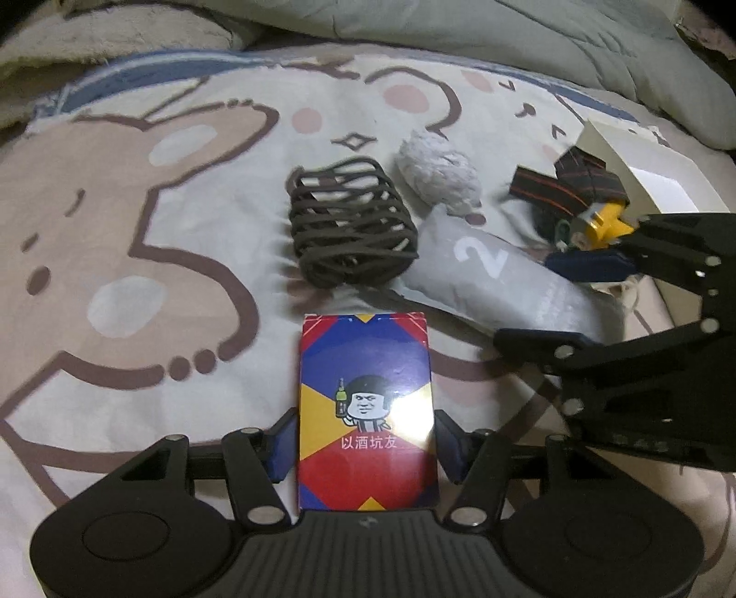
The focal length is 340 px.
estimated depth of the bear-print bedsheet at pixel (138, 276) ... 18.2 centimeters
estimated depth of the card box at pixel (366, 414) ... 14.4 centimeters
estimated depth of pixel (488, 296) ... 17.0 centimeters
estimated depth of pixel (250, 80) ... 26.9 centimeters
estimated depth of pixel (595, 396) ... 10.8 centimeters
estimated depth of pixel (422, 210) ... 22.5 centimeters
